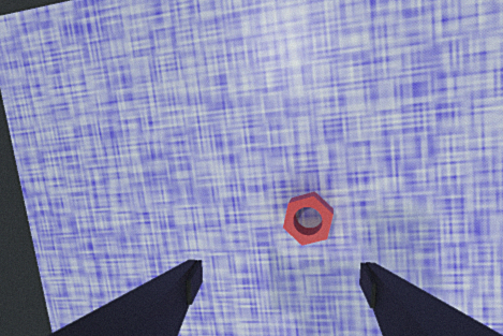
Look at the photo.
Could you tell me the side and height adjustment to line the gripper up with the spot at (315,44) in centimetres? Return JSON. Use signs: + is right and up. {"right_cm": 2.4, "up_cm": 11.8}
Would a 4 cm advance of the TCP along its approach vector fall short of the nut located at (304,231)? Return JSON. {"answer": true}
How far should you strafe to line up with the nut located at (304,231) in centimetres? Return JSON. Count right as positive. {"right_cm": 1.7}
